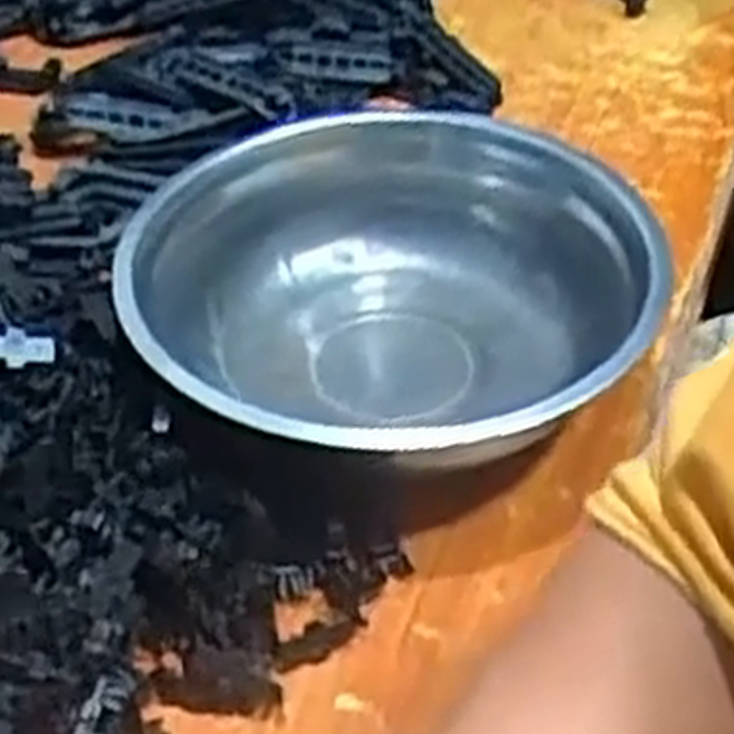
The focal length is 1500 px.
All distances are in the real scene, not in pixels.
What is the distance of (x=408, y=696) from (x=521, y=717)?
0.135m

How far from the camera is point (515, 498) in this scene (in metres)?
0.549

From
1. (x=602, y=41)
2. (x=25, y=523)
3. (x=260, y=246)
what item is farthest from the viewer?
(x=602, y=41)

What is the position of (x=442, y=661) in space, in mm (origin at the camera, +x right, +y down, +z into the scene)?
(25, 97, 501)

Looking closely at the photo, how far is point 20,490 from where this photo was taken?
0.498m

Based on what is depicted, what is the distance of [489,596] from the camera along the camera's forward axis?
519 mm

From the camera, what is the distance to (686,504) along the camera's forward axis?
353 mm

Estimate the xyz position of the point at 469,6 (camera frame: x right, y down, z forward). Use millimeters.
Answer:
(59, -207, 849)

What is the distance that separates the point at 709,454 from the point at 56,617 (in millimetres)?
221

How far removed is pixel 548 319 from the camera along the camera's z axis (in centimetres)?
60.8

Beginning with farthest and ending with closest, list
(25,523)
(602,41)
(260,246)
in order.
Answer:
(602,41)
(260,246)
(25,523)

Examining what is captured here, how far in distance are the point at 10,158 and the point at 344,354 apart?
0.731ft

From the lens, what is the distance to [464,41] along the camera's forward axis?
2.646ft

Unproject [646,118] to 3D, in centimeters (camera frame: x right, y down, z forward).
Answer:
(14.4, -12.8, 76.0)

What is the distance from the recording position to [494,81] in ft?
2.551

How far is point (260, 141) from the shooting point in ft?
2.080

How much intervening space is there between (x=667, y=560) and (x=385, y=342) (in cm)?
26.4

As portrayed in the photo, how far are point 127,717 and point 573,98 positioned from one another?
0.431 m

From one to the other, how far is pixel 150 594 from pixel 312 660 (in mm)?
57

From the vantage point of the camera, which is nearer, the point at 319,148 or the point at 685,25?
the point at 319,148

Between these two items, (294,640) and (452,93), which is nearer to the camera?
(294,640)

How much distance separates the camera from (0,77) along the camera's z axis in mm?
779

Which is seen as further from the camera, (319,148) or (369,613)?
(319,148)
